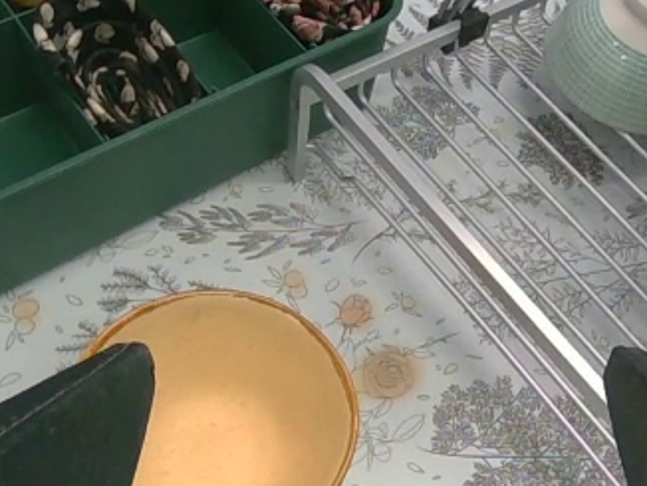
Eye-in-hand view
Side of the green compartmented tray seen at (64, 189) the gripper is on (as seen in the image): right
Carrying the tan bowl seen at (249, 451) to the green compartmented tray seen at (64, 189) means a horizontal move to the left in the frame.
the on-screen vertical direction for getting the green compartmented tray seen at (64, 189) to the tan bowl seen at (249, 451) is down
